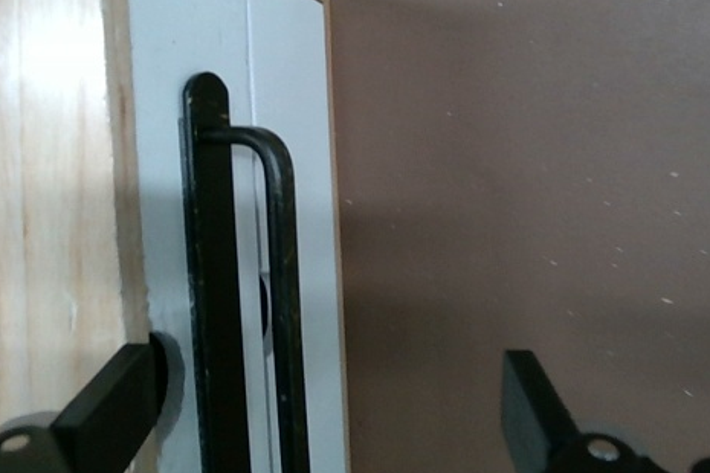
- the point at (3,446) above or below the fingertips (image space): Below.
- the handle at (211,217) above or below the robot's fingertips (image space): Above.
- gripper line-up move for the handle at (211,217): 0.046 metres to the left / 0.037 metres up.
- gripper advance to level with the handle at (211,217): 0.052 metres.
